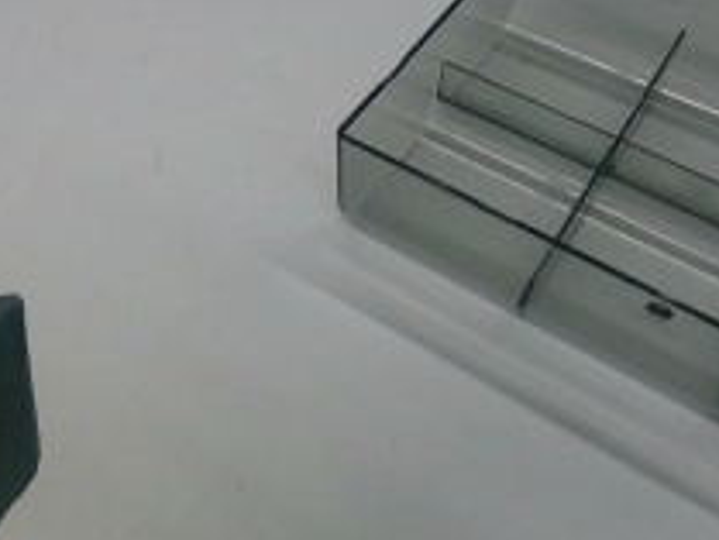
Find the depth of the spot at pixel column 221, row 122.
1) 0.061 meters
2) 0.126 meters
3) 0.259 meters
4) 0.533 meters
3) 0.259 meters
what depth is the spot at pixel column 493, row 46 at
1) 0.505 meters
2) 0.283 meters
2) 0.283 meters
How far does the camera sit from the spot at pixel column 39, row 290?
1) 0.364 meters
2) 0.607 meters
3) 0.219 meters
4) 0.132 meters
3) 0.219 meters
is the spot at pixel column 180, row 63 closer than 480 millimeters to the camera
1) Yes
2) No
1) Yes
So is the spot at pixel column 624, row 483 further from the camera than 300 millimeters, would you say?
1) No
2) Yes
1) No
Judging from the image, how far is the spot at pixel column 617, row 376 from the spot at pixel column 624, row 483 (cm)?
3.0 centimeters
